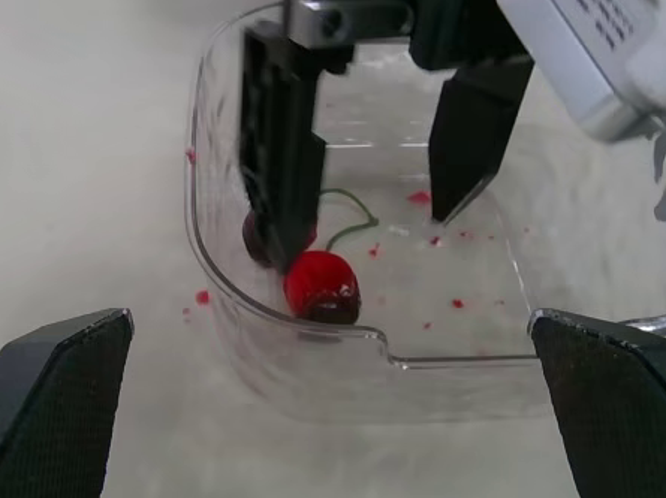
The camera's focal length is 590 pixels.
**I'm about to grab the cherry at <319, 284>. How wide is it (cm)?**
2.9

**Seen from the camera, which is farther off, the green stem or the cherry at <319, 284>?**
green stem

